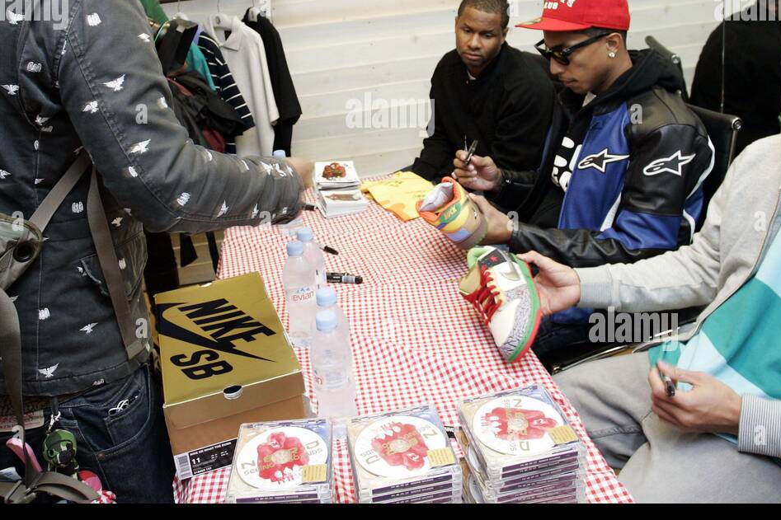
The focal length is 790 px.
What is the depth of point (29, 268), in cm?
106.9
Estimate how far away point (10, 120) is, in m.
1.026
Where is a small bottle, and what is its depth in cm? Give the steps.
Position in the image: (332, 372)
Endpoints: (325, 309), (340, 437)
Size in pixels = √((340 - 325)² + (437 - 309)²) = 129 px
Actual size ≈ 20.4 cm
Distance = focal length × actual size / size in pixels = 790 × 20.4 / 129 = 124.9 cm
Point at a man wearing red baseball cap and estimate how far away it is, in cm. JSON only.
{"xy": [598, 151], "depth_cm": 179.9}
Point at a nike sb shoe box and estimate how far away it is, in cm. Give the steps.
Position in the image: (222, 367)
Endpoints: (209, 470), (230, 278)
Size in pixels = √((230 - 209)² + (470 - 278)²) = 193 px
Actual size ≈ 28.4 cm
Distance = focal length × actual size / size in pixels = 790 × 28.4 / 193 = 116.2 cm
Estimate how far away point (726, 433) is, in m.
1.213
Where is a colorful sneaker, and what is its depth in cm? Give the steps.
Position in the image: (504, 298)
Endpoints: (483, 248), (524, 353)
Size in pixels = √((524 - 483)² + (353 - 248)²) = 113 px
Actual size ≈ 19.5 cm
Distance = focal length × actual size / size in pixels = 790 × 19.5 / 113 = 136.3 cm
